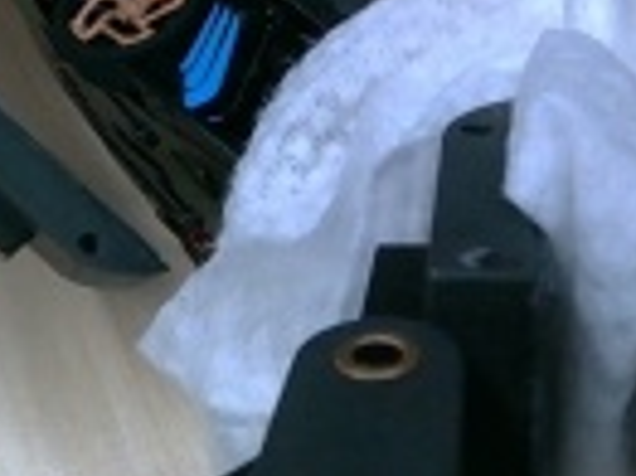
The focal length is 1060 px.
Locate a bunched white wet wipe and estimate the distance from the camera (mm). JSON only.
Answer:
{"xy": [434, 65], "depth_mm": 99}

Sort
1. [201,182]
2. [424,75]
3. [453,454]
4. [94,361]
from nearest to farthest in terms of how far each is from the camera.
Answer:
[453,454], [424,75], [201,182], [94,361]

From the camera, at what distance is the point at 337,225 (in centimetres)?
9.8

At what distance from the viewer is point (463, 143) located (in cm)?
8.9

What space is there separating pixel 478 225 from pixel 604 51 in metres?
0.025

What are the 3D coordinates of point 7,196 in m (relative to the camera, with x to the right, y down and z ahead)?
(-0.044, -0.006, 0.161)

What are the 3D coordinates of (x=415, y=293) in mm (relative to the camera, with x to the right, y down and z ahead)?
(8, 4, 81)

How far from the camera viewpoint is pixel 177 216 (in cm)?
18.3

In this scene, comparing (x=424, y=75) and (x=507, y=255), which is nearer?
(x=507, y=255)

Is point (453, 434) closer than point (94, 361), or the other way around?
point (453, 434)

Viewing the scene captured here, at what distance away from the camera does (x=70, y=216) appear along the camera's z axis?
0.161 metres

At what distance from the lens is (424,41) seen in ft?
0.337

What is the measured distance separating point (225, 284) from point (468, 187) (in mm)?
31

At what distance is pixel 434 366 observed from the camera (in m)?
0.067

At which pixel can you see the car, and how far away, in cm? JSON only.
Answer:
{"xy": [152, 26], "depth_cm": 14.6}

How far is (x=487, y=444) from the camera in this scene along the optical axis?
75mm

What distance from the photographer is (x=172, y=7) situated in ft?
0.486
